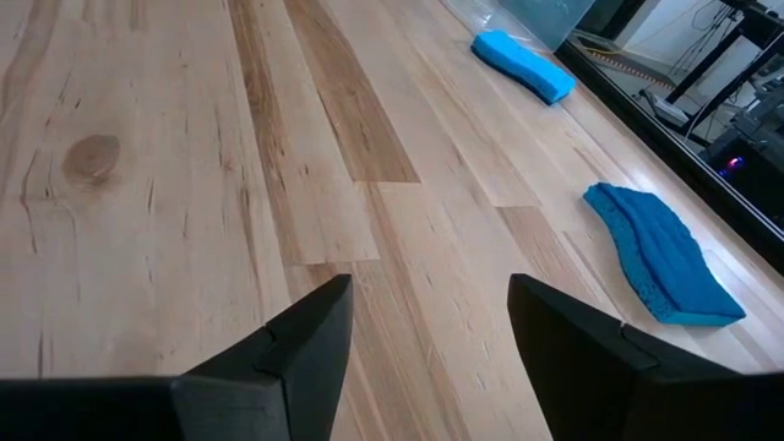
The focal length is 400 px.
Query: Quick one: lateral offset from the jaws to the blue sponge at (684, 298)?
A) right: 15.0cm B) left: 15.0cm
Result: A)
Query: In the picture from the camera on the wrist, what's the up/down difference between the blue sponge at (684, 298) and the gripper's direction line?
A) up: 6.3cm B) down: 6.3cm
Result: B)
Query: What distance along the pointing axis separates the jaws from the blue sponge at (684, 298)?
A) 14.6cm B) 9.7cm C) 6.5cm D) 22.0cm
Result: B)
